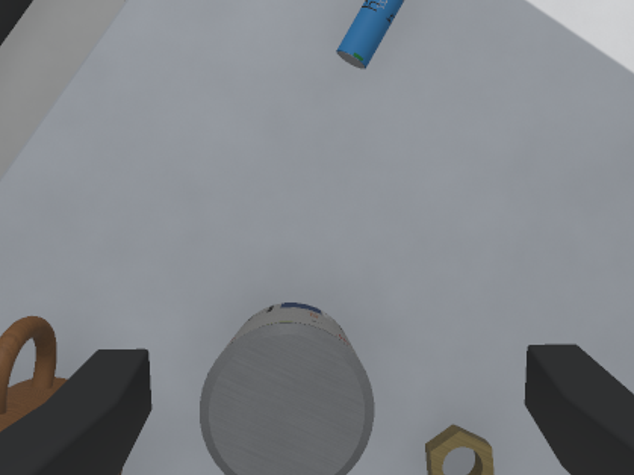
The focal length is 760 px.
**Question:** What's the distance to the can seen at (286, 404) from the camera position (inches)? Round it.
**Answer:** About 11 inches.

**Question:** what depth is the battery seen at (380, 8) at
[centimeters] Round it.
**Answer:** About 40 centimeters.

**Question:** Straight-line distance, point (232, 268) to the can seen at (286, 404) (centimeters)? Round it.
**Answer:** About 13 centimeters.

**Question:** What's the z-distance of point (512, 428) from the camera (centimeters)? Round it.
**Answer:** About 41 centimeters.

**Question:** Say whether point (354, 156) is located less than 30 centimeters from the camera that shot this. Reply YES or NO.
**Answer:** NO.

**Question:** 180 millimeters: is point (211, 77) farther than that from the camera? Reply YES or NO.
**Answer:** YES.

